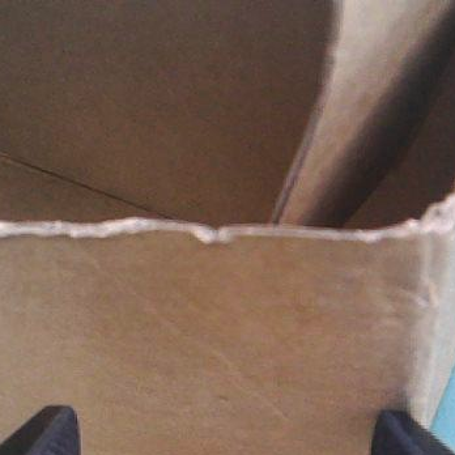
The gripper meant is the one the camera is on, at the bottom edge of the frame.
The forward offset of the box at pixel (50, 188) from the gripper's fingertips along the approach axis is 23.3 centimetres.
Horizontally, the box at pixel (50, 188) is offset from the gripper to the left.
